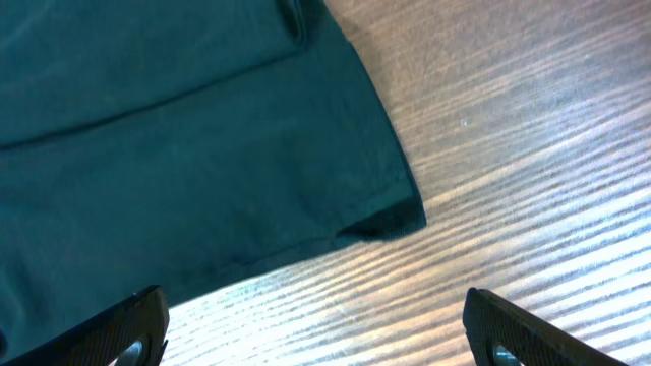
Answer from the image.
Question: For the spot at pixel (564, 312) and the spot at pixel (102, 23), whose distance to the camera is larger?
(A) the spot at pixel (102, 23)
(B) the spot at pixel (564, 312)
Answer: (A) the spot at pixel (102, 23)

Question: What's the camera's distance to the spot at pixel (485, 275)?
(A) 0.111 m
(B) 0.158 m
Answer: (B) 0.158 m

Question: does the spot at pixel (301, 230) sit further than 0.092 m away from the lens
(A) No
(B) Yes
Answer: (B) Yes

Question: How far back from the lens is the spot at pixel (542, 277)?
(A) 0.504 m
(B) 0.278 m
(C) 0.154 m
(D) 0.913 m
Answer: (C) 0.154 m

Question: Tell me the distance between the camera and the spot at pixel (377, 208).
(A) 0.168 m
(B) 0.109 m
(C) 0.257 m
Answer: (A) 0.168 m

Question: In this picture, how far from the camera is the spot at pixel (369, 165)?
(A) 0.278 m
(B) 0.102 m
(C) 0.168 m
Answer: (C) 0.168 m

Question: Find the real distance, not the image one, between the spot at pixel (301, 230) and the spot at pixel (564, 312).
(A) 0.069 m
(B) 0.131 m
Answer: (B) 0.131 m

